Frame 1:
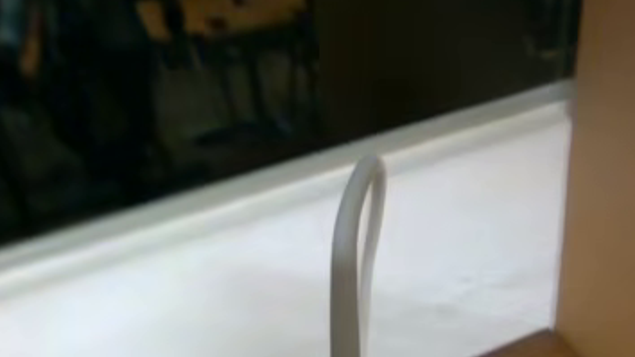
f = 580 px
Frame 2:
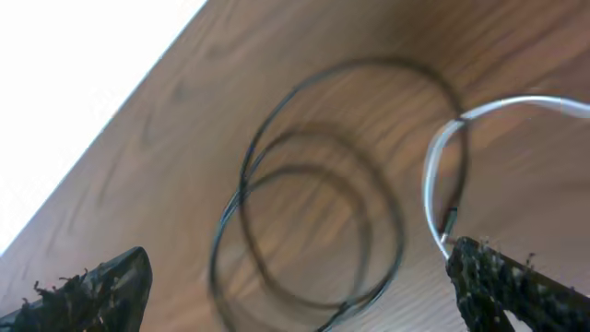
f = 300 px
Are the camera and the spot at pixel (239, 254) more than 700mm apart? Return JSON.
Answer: {"estimate": false}
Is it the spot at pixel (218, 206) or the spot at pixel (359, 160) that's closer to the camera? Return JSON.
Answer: {"estimate": "spot at pixel (359, 160)"}
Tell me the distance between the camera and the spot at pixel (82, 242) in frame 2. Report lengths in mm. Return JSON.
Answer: {"estimate_mm": 501}
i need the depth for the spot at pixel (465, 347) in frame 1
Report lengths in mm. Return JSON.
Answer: {"estimate_mm": 843}
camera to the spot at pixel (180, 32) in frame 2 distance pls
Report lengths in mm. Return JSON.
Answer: {"estimate_mm": 421}
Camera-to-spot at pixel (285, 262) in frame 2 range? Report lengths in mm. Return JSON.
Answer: {"estimate_mm": 309}
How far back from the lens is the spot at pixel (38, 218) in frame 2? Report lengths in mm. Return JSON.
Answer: {"estimate_mm": 587}
